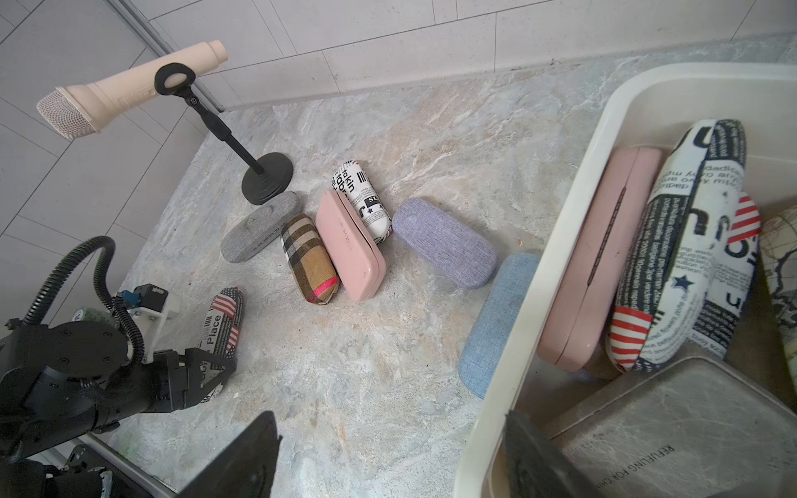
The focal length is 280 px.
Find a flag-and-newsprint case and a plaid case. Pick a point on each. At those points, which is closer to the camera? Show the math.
Flag-and-newsprint case: at (690, 241), depth ≈ 15.6 cm
Plaid case: at (309, 258), depth ≈ 42.0 cm
Depths: 15.6 < 42.0
Closer to the camera: flag-and-newsprint case
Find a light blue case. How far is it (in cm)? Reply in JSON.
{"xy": [495, 319], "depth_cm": 29.7}
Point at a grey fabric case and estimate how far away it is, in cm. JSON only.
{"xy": [260, 226], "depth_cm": 49.4}
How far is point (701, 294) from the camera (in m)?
0.149
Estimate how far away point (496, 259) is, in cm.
33.7
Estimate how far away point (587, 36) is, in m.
0.430
